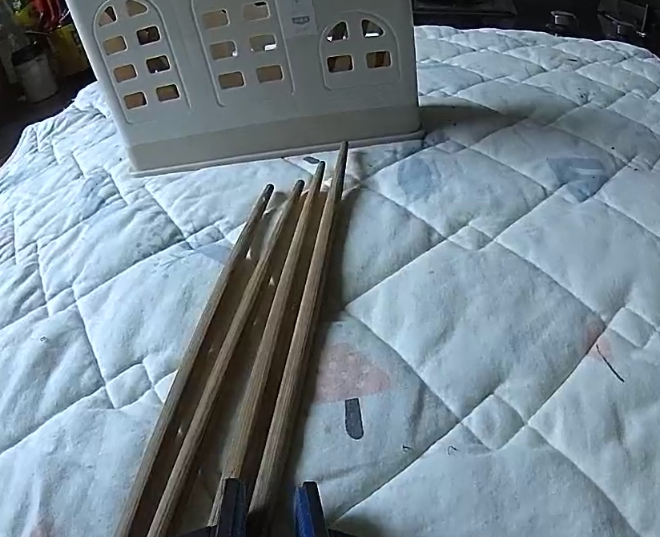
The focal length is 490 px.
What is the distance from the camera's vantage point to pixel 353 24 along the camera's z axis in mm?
254

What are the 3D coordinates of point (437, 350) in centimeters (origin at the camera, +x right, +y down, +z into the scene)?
(3.7, 2.7, 16.4)

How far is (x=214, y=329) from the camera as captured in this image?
0.596 ft

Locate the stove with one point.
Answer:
(650,27)

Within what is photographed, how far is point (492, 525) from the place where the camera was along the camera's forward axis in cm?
11.3

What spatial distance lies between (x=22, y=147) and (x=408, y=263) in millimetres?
465

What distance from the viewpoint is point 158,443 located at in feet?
0.46

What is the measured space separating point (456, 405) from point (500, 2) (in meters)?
0.81

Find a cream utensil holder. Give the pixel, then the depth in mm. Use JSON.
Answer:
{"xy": [250, 67], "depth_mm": 265}

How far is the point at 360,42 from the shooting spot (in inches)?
10.27

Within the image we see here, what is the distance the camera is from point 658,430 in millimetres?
128

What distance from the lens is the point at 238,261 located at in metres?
0.21

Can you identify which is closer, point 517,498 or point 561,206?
point 517,498

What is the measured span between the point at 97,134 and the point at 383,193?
0.995ft

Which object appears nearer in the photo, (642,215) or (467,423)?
(467,423)

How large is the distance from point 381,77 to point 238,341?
0.18 meters

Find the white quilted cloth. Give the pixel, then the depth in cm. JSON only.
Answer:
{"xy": [546, 324], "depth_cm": 16.8}

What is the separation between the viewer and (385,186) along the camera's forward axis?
25.4 centimetres

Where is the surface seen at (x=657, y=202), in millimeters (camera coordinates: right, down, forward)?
(181, -46, 229)

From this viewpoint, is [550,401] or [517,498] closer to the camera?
[517,498]
